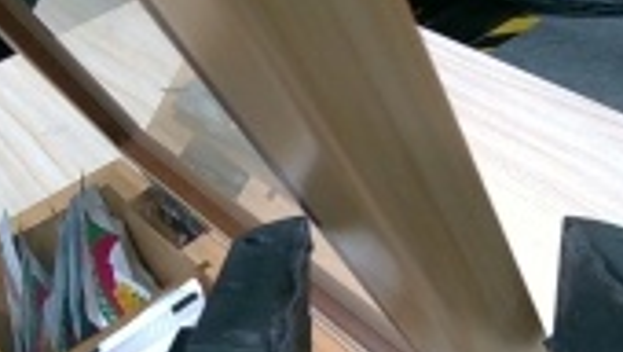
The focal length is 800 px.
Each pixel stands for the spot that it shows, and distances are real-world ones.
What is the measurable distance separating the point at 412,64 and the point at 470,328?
0.037 metres

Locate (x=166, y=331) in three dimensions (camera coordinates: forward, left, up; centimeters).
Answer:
(26.2, 4.7, -5.1)

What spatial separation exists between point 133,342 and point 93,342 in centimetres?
1.2

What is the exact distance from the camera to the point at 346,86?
0.070 meters

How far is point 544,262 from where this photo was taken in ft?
1.157

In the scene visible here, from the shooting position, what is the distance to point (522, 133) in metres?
0.425

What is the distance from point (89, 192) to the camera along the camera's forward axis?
31.1 centimetres

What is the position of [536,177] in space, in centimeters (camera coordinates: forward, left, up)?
(39.7, -11.4, -0.1)

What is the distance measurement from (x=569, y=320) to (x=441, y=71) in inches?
15.81

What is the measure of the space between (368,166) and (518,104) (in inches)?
15.34

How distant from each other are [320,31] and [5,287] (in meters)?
0.267

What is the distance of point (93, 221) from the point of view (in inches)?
11.96

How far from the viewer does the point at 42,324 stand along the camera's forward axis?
0.890ft

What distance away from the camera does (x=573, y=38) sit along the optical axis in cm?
164.4

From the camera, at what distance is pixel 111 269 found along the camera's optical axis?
11.58 inches

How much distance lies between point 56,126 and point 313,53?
1.492 ft

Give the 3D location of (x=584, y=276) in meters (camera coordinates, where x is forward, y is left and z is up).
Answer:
(0.089, -0.031, -0.012)

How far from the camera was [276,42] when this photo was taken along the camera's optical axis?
65 mm
